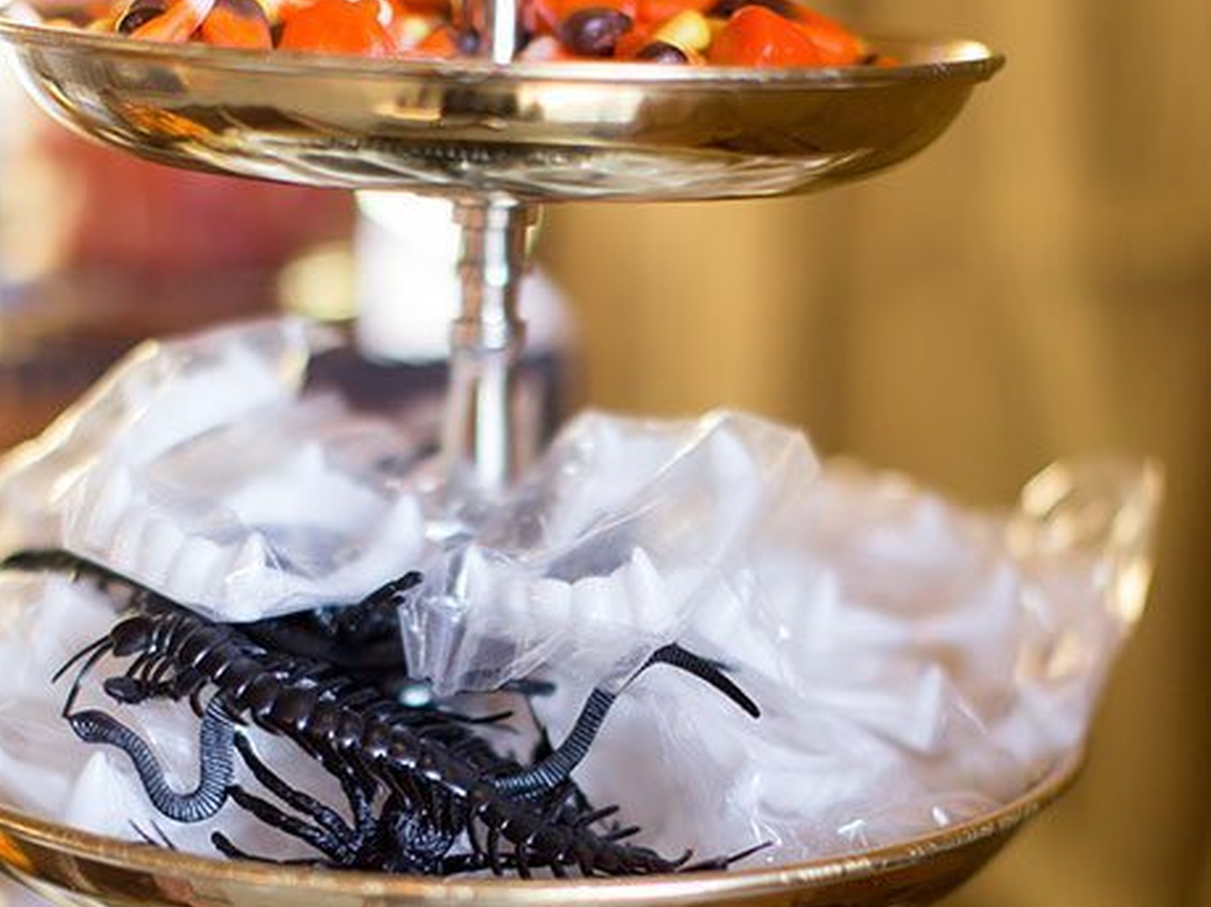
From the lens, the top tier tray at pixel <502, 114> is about sixty-six centimetres away.
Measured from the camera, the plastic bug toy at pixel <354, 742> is sixty-nine centimetres away.
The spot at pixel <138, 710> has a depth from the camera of seventy-two centimetres.
